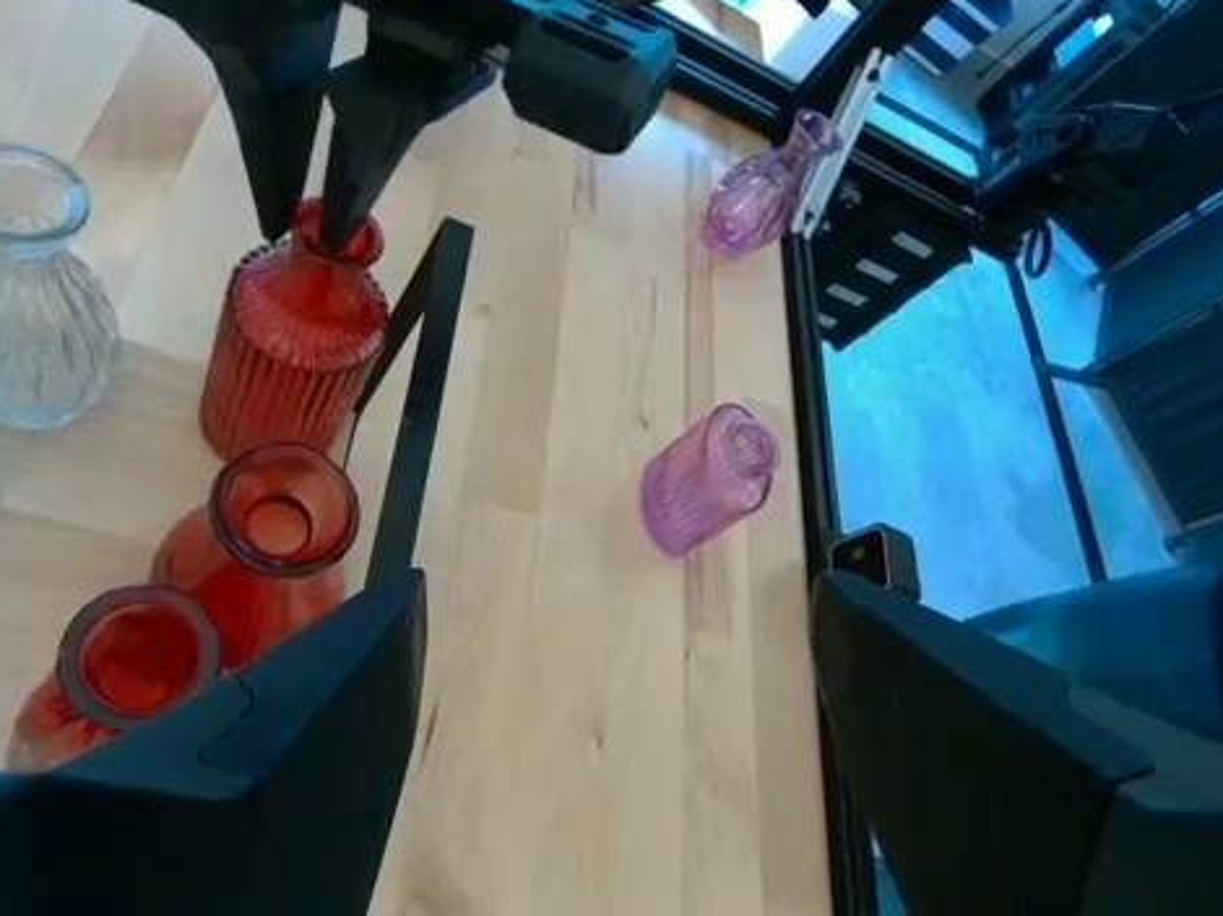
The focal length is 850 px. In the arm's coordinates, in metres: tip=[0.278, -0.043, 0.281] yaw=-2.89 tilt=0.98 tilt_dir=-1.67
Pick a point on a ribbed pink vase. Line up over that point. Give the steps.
Ribbed pink vase: at (706, 482)
Spot straight below the gripper: (243, 843)
Offset right in the picture ≈ 0.198 m
Offset up in the picture ≈ 0.179 m
Picture right, in the arm's axes = (cos(yaw), sin(yaw)) = (cos(-2.89), sin(-2.89)) = (-0.969, -0.249)
Picture up, in the arm's axes = (-sin(yaw), cos(yaw)) = (0.249, -0.969)
Move = offset right × picture right + offset up × picture up = 0.198 × (-0.969, -0.249) + 0.179 × (0.249, -0.969) = (-0.147, -0.223) m
Target = tip + move = (0.278, -0.043) + (-0.147, -0.223) = (0.131, -0.266) m
Length of the move = √((-0.147)² + (-0.223)²) = 0.267 m
Lined up already (within 0.02 m)? 0.267 ≥ 0.02, so no
